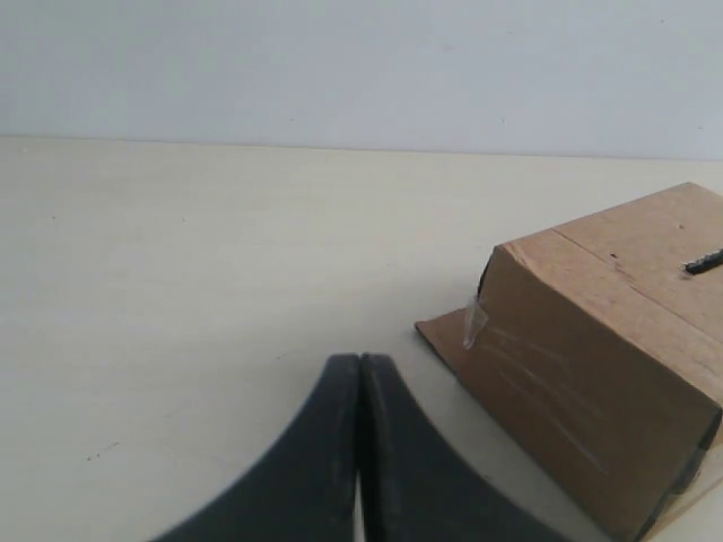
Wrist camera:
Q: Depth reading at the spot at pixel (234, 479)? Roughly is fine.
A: 30 cm.
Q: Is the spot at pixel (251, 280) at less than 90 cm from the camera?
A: Yes.
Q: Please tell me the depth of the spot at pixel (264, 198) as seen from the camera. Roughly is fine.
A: 56 cm.
